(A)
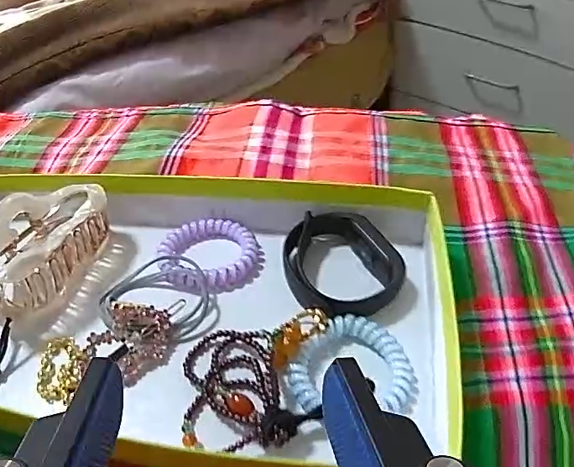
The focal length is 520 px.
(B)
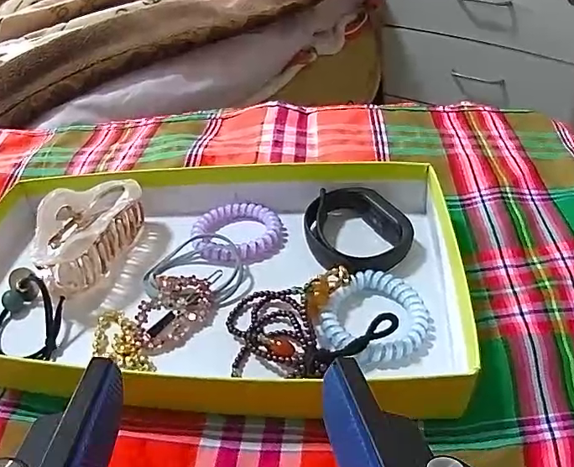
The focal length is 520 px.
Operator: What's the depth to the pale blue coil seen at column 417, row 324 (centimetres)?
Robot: 23.9cm.
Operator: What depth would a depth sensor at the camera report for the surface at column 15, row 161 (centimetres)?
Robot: 40.5cm.
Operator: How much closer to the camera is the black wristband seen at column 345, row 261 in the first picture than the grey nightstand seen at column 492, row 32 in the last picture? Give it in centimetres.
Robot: 51.6cm.
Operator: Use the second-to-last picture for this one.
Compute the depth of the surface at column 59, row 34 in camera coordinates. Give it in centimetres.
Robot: 56.0cm.
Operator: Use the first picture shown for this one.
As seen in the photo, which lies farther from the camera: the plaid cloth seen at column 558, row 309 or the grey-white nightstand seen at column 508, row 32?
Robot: The grey-white nightstand.
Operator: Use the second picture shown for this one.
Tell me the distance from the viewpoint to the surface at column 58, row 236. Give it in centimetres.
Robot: 27.8cm.
